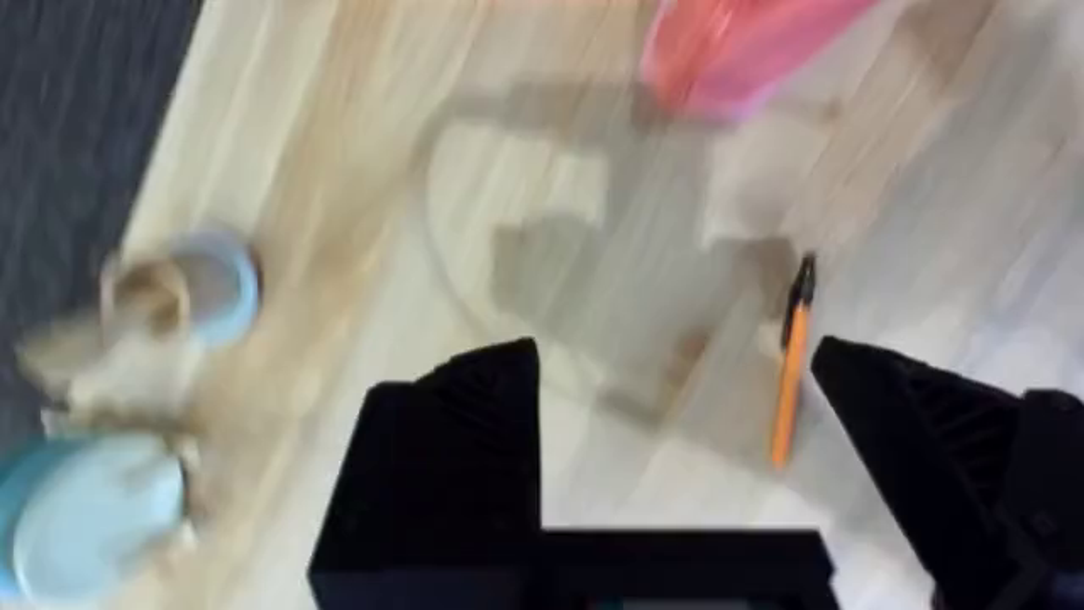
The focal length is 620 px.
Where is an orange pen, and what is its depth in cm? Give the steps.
Position in the image: (800, 302)
Edges: (775, 464), (807, 254)
Span in the image = sqrt((807 - 775)^2 + (464 - 254)^2) = 212 px
Actual span: about 14.1 cm
Depth = focal length * actual span / span in the image = 620 * 14.1 / 212 = 41.2 cm
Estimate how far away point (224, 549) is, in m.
0.49
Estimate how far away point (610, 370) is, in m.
0.42
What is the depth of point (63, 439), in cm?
40.9
